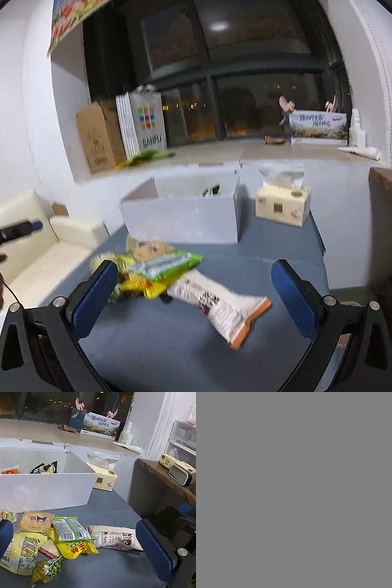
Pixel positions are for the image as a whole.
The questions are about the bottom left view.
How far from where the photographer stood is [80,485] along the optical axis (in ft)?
1.379

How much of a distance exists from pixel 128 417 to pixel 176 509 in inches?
35.97

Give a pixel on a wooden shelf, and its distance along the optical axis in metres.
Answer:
(175, 484), 0.657 metres

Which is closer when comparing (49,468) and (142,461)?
(49,468)

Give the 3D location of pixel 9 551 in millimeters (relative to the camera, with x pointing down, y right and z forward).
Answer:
(109, -144, 204)

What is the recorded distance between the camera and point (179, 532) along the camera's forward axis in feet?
3.905

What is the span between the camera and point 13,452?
43.3 centimetres

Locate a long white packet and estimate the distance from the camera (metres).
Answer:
[115, 538], 0.328 metres

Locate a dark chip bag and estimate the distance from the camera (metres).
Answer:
(44, 467), 0.495 metres

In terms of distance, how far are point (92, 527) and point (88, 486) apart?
0.138 m

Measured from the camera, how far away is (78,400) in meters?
1.006

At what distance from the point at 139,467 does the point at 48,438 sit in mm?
593

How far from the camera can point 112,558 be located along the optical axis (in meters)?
0.333

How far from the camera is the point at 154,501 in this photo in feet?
4.318

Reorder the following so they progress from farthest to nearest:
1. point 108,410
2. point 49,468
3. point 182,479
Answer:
point 108,410 > point 182,479 > point 49,468

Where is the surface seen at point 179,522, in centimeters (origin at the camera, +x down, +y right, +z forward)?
(5.3, 13.1, 20.7)

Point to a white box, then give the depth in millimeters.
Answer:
(42, 488), 350 millimeters

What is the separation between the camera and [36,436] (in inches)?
22.65

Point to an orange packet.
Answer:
(10,470)

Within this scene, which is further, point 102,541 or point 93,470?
point 93,470

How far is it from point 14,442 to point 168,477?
0.733 m

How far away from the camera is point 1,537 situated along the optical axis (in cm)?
8.2
